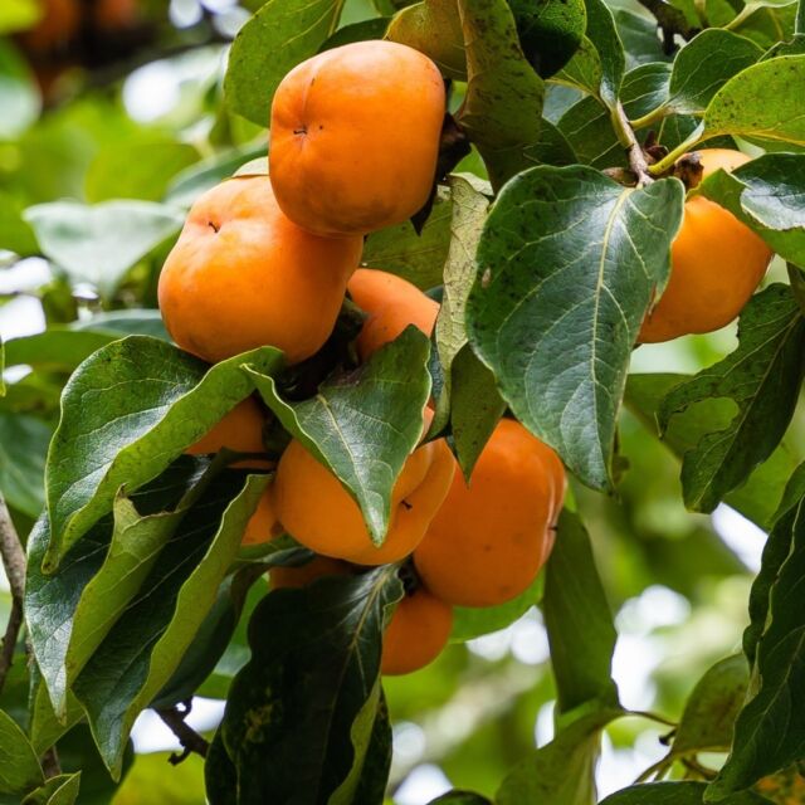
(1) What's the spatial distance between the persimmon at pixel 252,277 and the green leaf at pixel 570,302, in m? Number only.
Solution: 0.129
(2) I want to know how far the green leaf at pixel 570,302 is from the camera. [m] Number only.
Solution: 0.847
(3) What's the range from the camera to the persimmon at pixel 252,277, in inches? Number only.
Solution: 35.1
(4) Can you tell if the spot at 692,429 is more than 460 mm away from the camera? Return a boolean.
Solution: True
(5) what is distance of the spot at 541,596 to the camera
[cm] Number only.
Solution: 127.1
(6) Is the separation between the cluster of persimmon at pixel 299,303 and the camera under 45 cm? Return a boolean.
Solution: False
